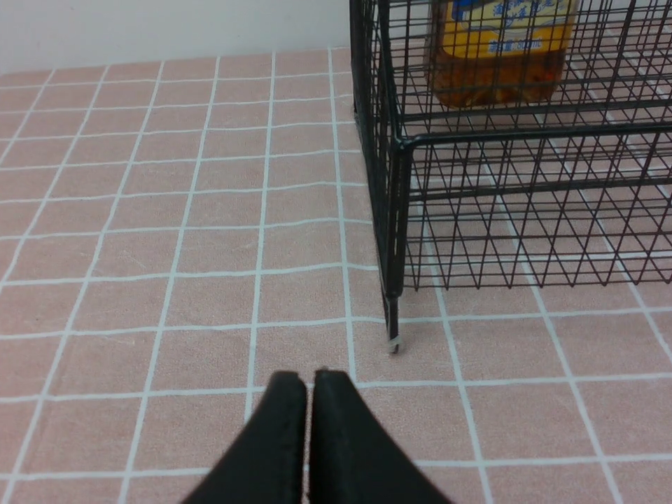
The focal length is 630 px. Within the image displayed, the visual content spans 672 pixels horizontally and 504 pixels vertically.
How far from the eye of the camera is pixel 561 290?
37.7 centimetres

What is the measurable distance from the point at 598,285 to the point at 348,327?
149 mm

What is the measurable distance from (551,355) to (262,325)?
0.521ft

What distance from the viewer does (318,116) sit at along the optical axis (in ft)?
1.778

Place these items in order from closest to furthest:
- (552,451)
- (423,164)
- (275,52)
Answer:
(552,451) → (423,164) → (275,52)

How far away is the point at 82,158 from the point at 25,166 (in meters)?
0.044

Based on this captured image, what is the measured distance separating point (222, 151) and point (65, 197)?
12.5 cm

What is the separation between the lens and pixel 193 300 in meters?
0.383

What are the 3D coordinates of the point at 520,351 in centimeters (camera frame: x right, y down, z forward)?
(9.8, 5.3, 34.4)

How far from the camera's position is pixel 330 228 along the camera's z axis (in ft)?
1.414

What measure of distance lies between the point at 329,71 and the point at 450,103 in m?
0.147

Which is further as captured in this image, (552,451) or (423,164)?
(423,164)

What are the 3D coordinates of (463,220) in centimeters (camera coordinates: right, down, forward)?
(8.3, -2.1, 41.9)

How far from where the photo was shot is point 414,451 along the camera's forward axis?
0.301 meters

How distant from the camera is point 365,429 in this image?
92 mm

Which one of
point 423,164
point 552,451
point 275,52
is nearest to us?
point 552,451

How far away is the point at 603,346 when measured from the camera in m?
0.348

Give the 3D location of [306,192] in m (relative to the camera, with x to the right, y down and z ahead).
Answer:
(-0.022, -0.043, 0.461)

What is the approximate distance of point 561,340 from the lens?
35.0 centimetres

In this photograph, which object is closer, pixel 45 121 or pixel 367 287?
pixel 367 287

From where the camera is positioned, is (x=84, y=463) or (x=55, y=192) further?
(x=55, y=192)

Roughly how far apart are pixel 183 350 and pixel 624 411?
0.231m

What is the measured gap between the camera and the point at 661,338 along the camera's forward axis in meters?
0.352
